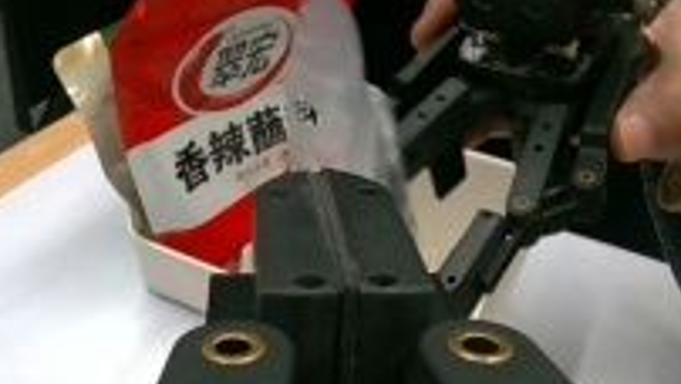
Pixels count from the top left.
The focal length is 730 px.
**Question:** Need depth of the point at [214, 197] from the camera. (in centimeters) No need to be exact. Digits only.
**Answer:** 44

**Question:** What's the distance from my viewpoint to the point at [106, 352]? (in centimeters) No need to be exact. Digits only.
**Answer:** 42

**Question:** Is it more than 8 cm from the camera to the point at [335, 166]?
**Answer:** yes

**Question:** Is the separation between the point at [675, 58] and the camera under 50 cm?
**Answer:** yes

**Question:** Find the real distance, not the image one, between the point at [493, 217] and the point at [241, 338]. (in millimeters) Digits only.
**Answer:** 180

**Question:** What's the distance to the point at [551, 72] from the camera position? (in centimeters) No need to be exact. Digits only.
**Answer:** 27

